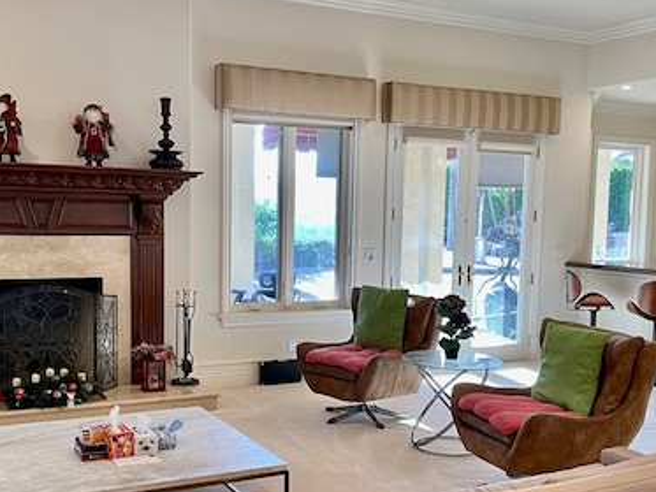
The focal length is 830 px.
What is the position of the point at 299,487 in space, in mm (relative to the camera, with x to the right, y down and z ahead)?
(-146, 1255, 4223)

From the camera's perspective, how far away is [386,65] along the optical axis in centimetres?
720

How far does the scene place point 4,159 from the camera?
5.64 meters

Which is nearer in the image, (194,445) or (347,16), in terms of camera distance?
(194,445)

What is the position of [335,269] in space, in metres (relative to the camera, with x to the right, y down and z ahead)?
(0.06, 0.21, 7.19)

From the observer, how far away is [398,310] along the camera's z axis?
5.71 m

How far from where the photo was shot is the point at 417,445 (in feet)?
16.5

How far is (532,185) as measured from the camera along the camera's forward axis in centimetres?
805

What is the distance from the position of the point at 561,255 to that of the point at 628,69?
1854 millimetres

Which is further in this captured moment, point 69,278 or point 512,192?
point 512,192

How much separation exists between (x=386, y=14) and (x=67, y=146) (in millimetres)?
2937

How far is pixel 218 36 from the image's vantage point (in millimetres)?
6502

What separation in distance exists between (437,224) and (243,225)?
1886mm

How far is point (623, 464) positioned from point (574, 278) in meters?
5.43

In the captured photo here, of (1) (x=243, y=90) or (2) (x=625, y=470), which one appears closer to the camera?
(2) (x=625, y=470)

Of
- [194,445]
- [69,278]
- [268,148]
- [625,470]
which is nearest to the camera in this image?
[625,470]

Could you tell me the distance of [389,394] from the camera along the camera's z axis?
5455mm

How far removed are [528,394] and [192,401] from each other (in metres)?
2.44

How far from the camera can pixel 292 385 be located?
6.69 meters

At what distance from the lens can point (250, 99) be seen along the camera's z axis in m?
6.48

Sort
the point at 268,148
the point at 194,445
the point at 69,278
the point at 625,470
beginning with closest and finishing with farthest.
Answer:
the point at 625,470 → the point at 194,445 → the point at 69,278 → the point at 268,148

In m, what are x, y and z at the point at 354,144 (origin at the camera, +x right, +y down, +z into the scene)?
(0.22, -0.85, 7.09)

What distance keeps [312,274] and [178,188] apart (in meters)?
1.49
